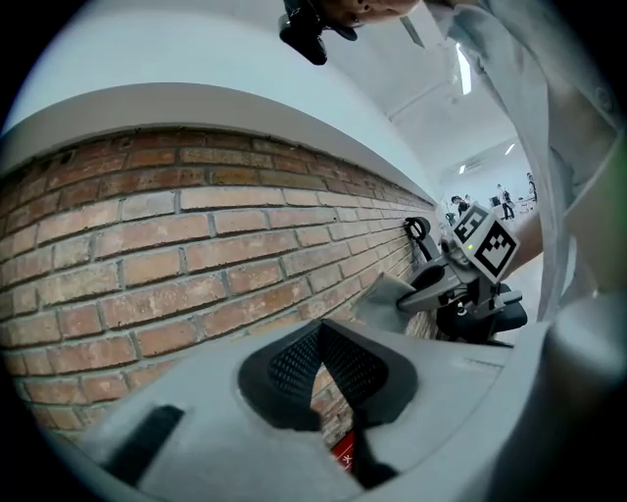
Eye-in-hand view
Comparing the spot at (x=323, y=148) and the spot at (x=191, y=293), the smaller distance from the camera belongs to the spot at (x=191, y=293).
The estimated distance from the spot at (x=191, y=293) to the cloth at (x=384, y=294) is 31.4 cm.
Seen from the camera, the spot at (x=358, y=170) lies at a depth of 68.9 cm.
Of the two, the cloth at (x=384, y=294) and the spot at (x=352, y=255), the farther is the spot at (x=352, y=255).
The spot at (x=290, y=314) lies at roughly 30.1 cm from the camera.
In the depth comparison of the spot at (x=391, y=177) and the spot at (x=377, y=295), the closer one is the spot at (x=377, y=295).
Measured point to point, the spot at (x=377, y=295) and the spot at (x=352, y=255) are 27.6 cm apart.
